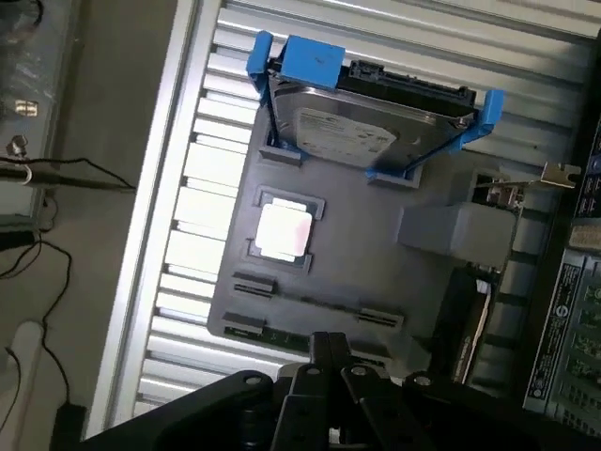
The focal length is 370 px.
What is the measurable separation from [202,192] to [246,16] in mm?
160

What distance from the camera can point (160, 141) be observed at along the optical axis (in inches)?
12.79

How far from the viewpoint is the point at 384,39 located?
32.8 centimetres

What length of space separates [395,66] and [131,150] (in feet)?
3.357

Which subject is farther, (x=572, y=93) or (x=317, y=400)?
(x=572, y=93)

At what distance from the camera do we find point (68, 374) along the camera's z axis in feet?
3.983

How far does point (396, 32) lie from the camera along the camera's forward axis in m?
0.328

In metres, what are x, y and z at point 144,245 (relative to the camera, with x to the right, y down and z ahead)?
(-0.140, 0.014, 0.332)

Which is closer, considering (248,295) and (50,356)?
(248,295)

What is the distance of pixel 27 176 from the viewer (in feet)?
1.311

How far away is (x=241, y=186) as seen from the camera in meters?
0.320

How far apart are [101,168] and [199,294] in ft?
3.287

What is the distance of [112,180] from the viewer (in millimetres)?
1154

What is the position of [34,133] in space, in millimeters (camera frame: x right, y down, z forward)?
(-745, -269, 1025)

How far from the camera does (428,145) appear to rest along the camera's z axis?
0.210 meters

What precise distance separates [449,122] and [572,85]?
0.795 ft

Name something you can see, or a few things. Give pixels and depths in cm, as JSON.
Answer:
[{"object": "square silver processor", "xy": [282, 230], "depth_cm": 30.6}, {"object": "ram", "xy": [268, 334], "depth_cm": 31.0}]

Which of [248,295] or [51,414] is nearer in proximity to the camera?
[248,295]
